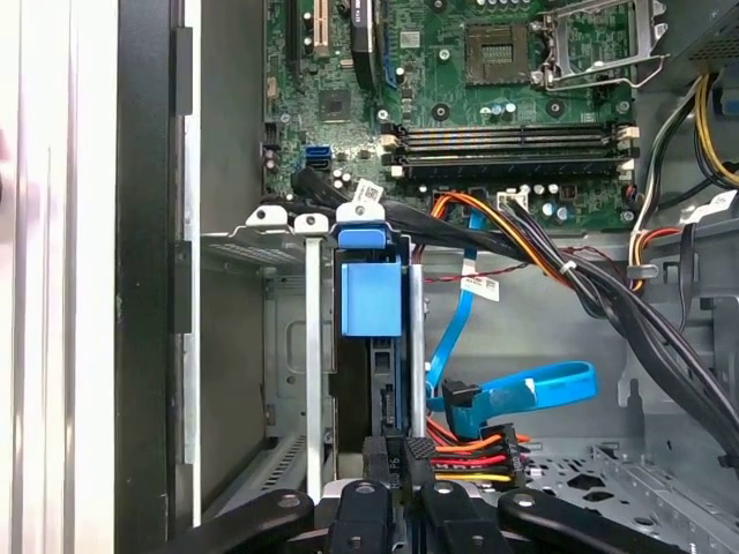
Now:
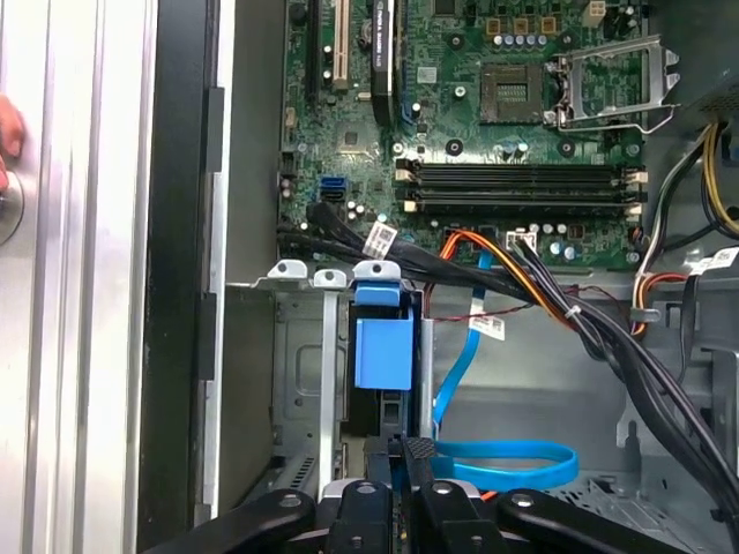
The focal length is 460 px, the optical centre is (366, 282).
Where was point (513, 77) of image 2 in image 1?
[498, 38]
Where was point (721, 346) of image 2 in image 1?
[721, 293]
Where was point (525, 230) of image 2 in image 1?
[516, 190]
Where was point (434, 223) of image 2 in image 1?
[423, 188]
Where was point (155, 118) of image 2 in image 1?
[120, 59]
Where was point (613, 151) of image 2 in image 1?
[603, 109]
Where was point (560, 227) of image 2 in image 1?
[552, 188]
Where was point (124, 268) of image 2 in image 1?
[107, 251]
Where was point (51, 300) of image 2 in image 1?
[33, 287]
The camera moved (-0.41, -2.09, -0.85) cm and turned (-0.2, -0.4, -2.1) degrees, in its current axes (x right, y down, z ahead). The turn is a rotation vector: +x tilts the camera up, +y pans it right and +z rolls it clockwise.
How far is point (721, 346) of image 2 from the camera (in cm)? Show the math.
In image 1: (721, 293)
Lens distortion: small
Corrected for the turn = (721, 293) rotated by (0.2, 0.4, 2.1) degrees = (725, 305)
Disparity in y = 305 - 346 = -41 px
Pixels from centre = 305 - 282 = 23 px
Depth = (focal length * move down - pixels from centre * move ahead) / disparity = (460 * (-2.09) - 23 * (-0.85)) / (-41) = (-961.4 - (-19.55)) / (-41) = -941.85 / (-41) = 23.0 cm
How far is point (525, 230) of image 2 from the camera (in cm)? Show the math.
In image 1: (516, 190)
Lens distortion: small
Corrected for the turn = (516, 190) rotated by (0.2, 0.4, 2.1) degrees = (523, 194)
Disparity in y = 194 - 230 = -36 px
Pixels from centre = 194 - 282 = -88 px
Depth = (focal length * move down - pixels from centre * move ahead) / disparity = (460 * (-2.09) - (-88) * (-0.85)) / (-36) = (-961.4 - 74.8) / (-36) = -1036.2 / (-36) = 28.8 cm
